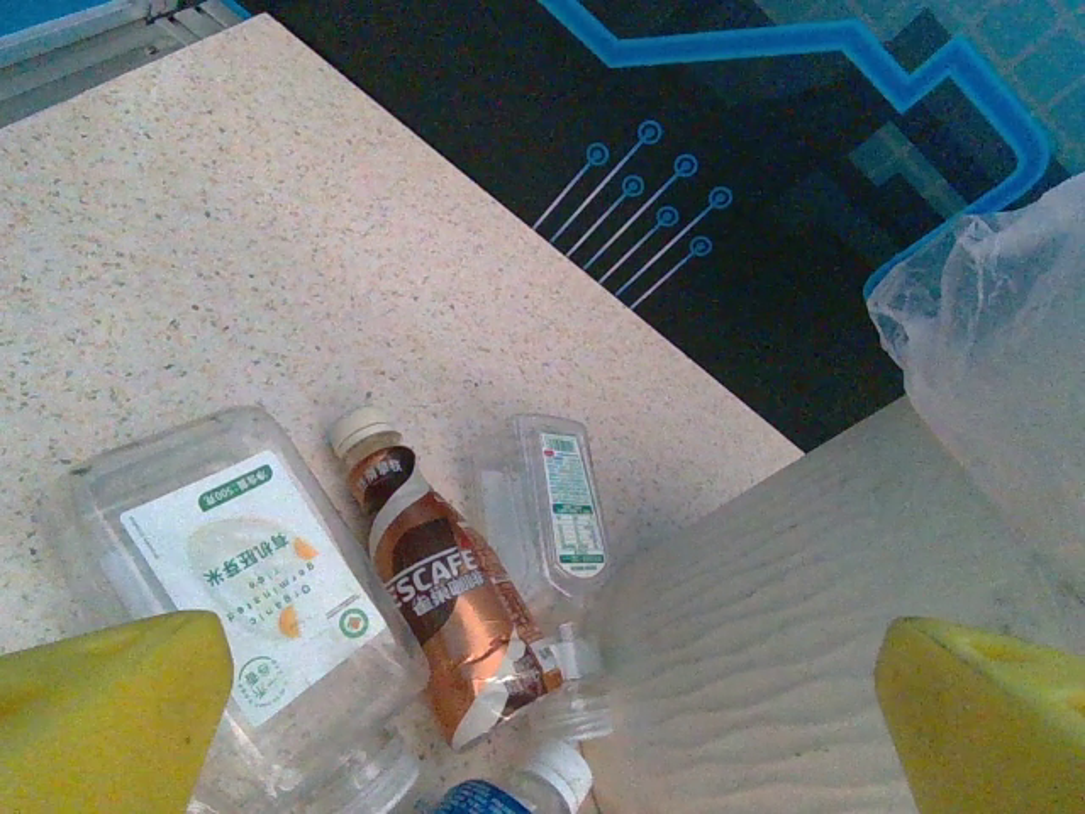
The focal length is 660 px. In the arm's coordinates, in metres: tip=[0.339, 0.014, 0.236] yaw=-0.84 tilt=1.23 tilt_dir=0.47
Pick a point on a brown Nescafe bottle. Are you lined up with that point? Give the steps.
Brown Nescafe bottle: pixel (446, 580)
Where the gripper would land if lowered vertically: (213, 793)
Offset right in the picture ≈ 0.068 m
Offset up in the picture ≈ 0.086 m
Picture right, in the arm's axes = (cos(yaw), sin(yaw)) = (cos(-0.84), sin(-0.84)) = (0.667, -0.745)
Picture up, in the arm's axes = (-sin(yaw), cos(yaw)) = (0.745, 0.667)
Move = offset right × picture right + offset up × picture up = 0.068 × (0.667, -0.745) + 0.086 × (0.745, 0.667) = (0.109, 0.007) m
New position = tip + move = (0.339, 0.014) + (0.109, 0.007) = (0.448, 0.021) m
Length of the move = √(0.109² + 0.007²) = 0.109 m
Lined up (within 0.02 m)? 0.109 ≥ 0.02, so no
